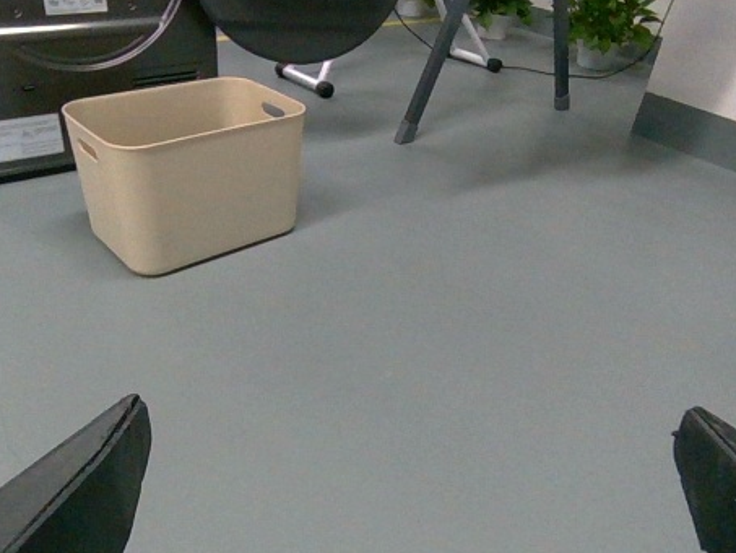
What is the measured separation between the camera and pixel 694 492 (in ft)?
0.32

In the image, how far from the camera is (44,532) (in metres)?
0.07

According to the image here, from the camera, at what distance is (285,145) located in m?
1.14

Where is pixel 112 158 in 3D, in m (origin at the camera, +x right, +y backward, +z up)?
(-0.390, -0.984, 0.180)

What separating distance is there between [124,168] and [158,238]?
0.390 feet

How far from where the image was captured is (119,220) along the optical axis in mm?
1019

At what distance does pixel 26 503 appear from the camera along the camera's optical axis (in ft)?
0.23

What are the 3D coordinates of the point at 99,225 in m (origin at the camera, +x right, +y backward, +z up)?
(-0.455, -1.090, 0.087)

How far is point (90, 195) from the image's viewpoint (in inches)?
42.27

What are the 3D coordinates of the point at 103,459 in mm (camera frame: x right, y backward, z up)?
(-34, -82, -24)

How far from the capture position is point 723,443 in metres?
0.09

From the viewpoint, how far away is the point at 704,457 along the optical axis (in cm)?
9.2

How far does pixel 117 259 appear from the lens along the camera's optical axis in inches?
44.58
